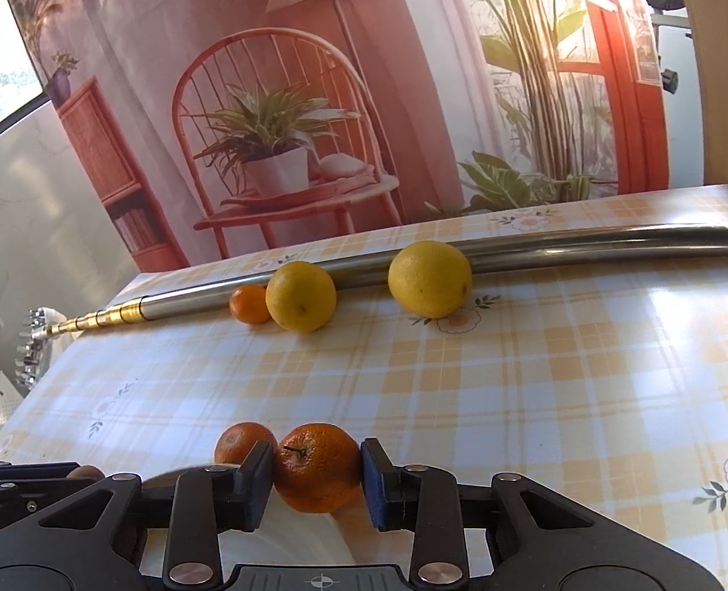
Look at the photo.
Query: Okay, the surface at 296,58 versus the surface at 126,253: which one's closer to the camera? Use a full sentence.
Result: Measured from the camera, the closer of the surface at 296,58 and the surface at 126,253 is the surface at 296,58.
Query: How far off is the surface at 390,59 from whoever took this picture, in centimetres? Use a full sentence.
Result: By my estimate, the surface at 390,59 is 61.4 cm from the camera.
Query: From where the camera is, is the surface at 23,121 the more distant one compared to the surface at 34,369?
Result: Yes
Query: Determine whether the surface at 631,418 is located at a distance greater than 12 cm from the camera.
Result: Yes
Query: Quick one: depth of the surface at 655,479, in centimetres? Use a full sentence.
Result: The surface at 655,479 appears at a camera distance of 15.1 cm.
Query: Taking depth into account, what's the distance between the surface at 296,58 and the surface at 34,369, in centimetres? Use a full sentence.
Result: In the real scene, the surface at 296,58 and the surface at 34,369 are separated by 69.2 cm, point to point.
